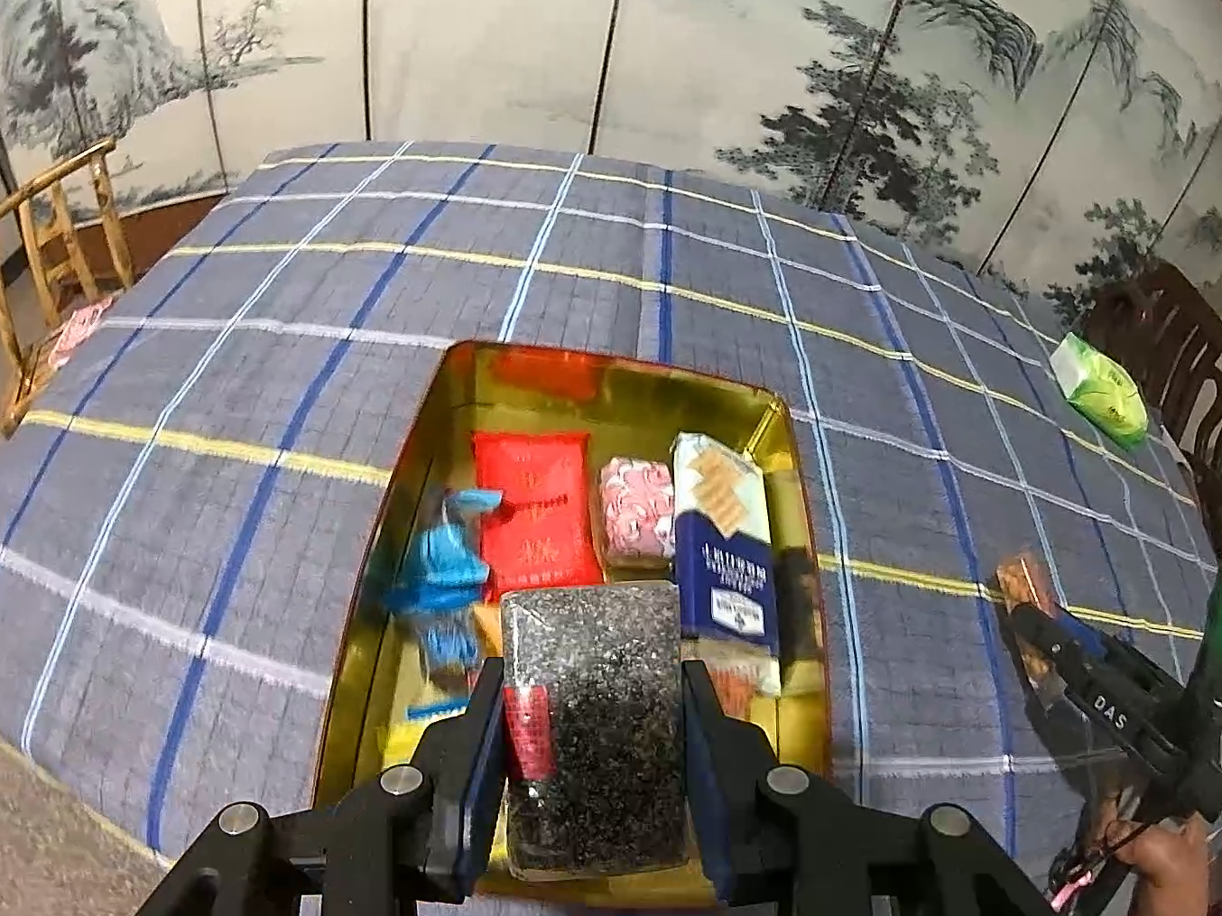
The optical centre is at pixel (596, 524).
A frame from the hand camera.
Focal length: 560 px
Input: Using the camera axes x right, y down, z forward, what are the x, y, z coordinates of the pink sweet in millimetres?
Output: (17, -12, 250)
